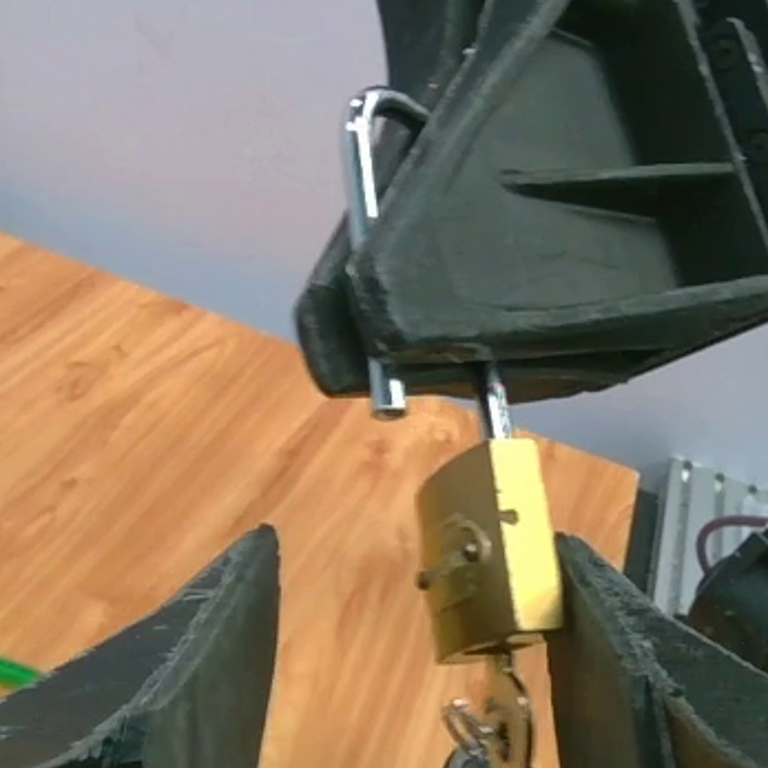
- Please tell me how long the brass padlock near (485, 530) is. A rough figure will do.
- 1 inch
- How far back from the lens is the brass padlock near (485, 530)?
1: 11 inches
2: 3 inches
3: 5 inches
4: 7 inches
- 3
